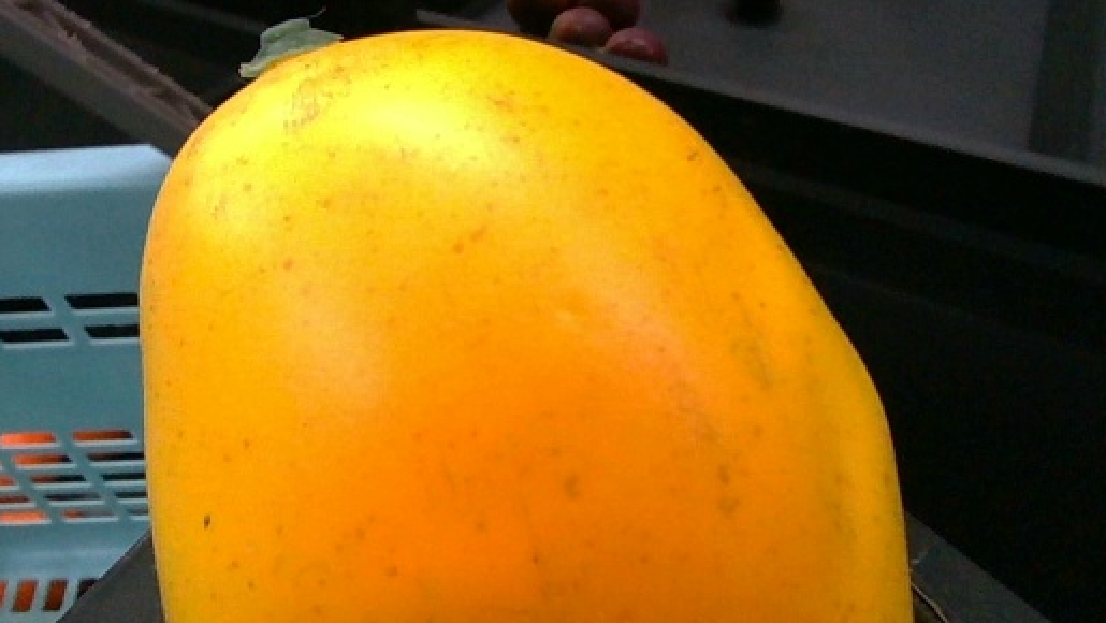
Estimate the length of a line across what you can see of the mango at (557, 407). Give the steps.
Actual size ≈ 6.3 cm
Endpoints: (147, 407), (881, 407)
Size in pixels = 881 - 147 = 734 px
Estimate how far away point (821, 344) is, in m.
0.071
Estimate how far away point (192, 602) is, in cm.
6.4
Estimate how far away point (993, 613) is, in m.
0.071
